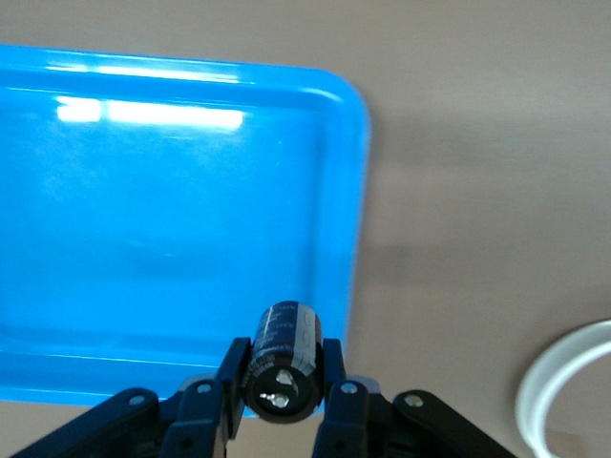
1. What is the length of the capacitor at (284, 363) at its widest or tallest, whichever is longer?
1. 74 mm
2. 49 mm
2.
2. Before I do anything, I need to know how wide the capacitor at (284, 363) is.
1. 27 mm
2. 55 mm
1.
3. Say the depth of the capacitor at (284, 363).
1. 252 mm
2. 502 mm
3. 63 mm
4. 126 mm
4.
